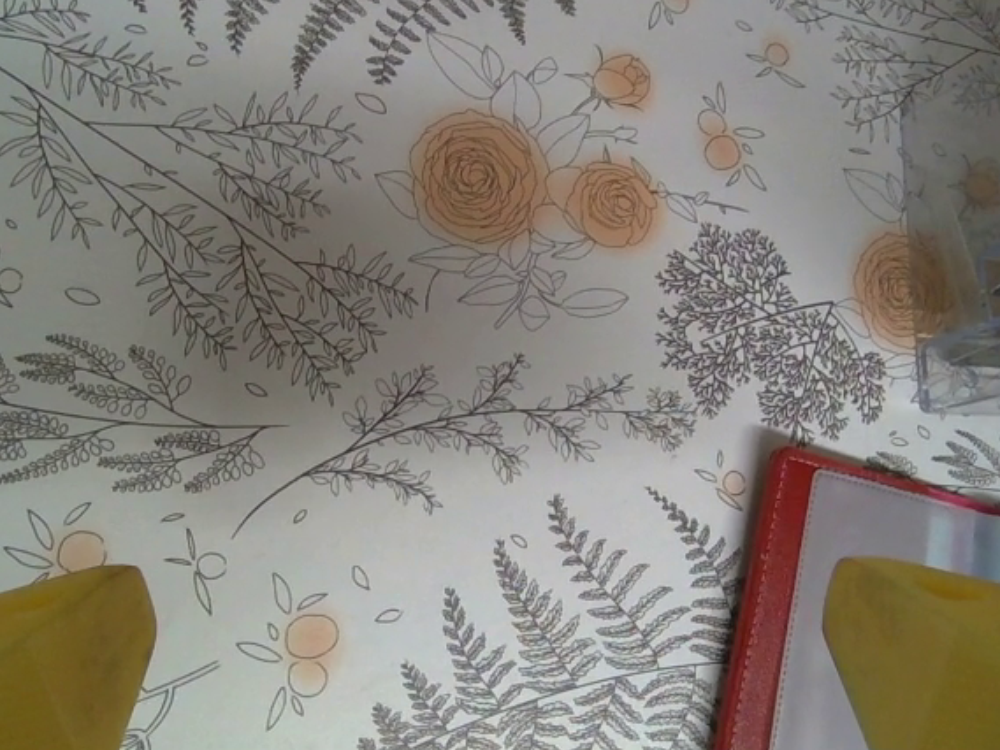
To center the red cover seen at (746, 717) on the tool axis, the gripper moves 7.3 centimeters right and 10.4 centimeters down.
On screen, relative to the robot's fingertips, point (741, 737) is lower.
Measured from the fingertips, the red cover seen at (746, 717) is 13.9 centimeters away.
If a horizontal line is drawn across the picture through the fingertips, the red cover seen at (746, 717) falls below it.
